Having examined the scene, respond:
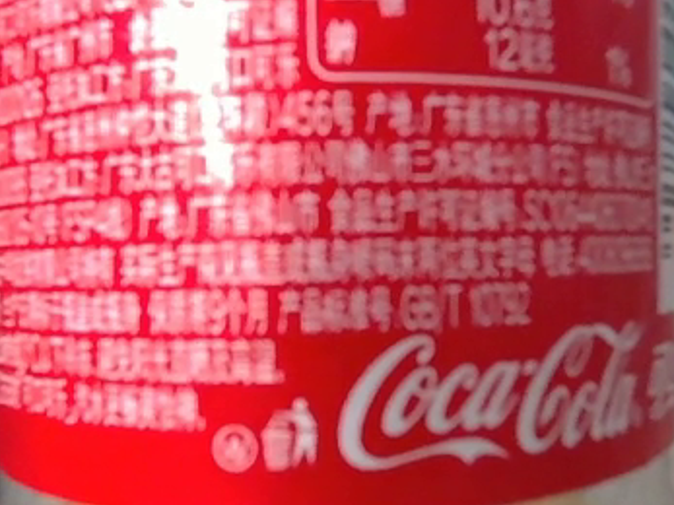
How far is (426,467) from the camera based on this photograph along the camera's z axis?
63mm

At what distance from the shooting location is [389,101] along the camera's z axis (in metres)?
0.061

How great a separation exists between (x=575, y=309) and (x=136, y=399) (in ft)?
0.126

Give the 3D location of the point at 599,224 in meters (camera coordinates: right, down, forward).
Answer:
(0.024, -0.003, 0.069)

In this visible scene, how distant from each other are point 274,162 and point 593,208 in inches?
1.15

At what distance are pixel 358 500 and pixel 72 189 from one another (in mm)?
35

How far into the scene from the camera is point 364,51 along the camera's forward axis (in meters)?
0.061

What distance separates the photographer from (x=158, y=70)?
0.062m

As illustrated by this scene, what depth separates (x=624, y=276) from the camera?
0.071 meters

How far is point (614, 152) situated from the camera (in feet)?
0.232

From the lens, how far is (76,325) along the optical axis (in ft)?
0.215

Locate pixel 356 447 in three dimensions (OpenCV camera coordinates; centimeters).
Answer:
(0.2, 1.6, 6.2)

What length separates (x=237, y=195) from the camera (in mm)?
61

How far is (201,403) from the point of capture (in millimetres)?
62

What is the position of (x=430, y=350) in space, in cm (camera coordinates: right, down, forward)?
(0.8, 0.8, 6.2)

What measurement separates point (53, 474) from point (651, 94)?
67mm

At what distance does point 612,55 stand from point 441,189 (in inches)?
0.90

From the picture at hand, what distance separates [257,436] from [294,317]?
10mm
